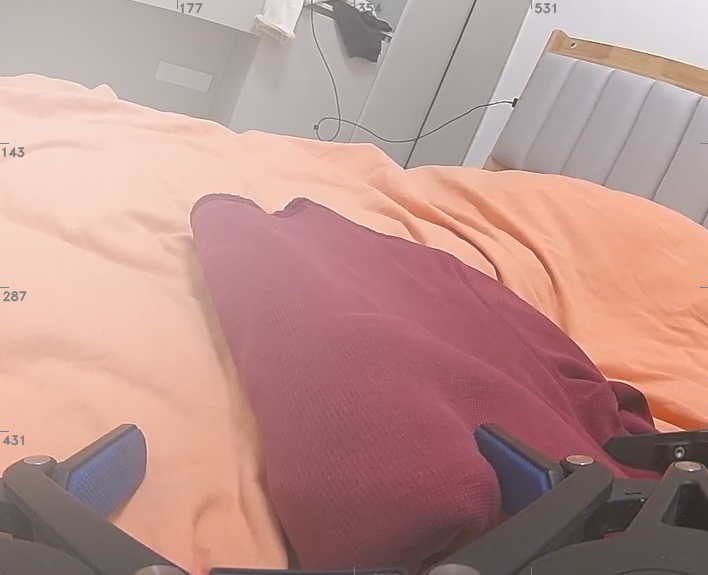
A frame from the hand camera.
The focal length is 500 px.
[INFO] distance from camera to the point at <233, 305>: 8 inches
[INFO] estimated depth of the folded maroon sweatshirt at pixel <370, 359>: 6 inches
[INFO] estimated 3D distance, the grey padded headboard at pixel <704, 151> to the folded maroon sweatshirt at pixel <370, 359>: 48 inches
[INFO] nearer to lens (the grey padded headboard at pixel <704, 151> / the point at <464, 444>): the point at <464, 444>
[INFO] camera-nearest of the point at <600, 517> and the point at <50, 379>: the point at <600, 517>
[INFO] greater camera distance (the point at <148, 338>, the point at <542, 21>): the point at <542, 21>
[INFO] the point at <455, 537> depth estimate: 4 inches
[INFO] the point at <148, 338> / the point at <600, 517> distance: 7 inches
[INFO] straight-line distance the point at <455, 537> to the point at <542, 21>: 88 inches
